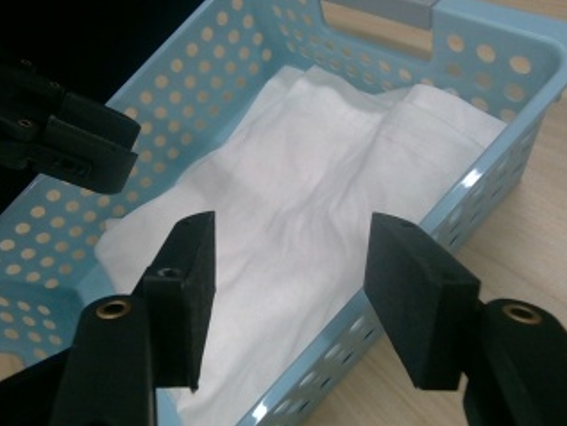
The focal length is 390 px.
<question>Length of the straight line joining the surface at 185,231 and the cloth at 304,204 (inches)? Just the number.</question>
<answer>5.7</answer>
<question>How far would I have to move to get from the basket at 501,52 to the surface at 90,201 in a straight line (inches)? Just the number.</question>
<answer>10.1</answer>
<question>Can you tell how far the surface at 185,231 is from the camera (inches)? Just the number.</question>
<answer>3.6</answer>
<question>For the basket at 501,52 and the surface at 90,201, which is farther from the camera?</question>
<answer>surface at 90,201</answer>
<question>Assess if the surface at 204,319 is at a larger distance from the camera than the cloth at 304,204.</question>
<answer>No</answer>
